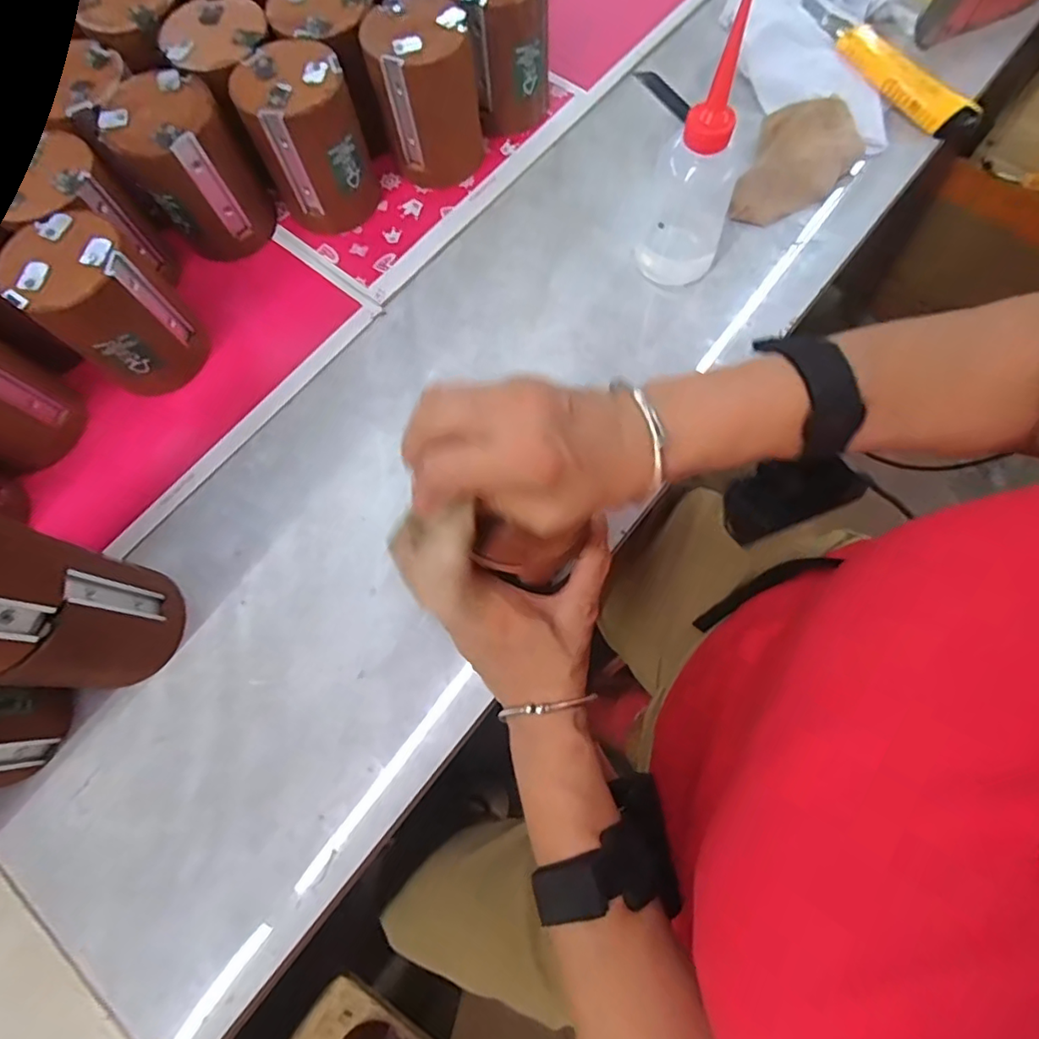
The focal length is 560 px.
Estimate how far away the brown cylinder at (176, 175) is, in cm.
43.1
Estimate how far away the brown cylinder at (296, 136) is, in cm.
43.4
